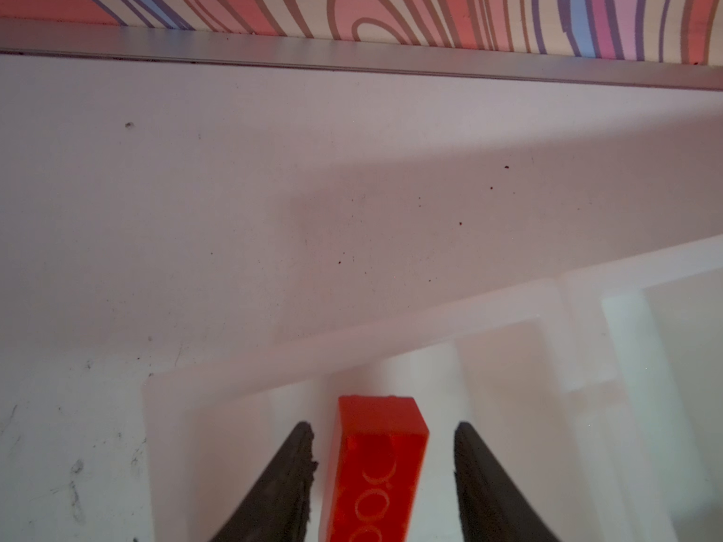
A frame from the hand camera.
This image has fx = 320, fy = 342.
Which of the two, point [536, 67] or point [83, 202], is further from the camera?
point [536, 67]

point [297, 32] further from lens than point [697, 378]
yes

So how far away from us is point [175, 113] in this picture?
~7.3 in

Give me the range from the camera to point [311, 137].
~7.3 in

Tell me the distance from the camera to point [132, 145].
~7.1 in

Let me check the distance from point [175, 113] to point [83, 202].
~2.5 in

